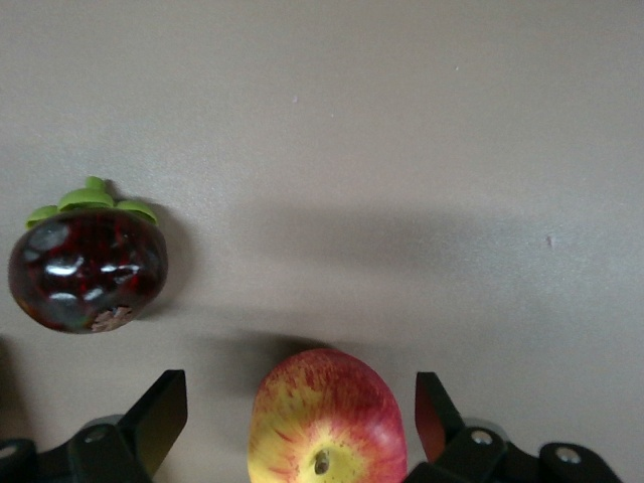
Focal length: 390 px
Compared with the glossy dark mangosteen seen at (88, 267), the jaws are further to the right in the image.
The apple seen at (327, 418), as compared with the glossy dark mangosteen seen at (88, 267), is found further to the right in the image.
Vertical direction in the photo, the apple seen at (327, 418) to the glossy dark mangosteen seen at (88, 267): up.
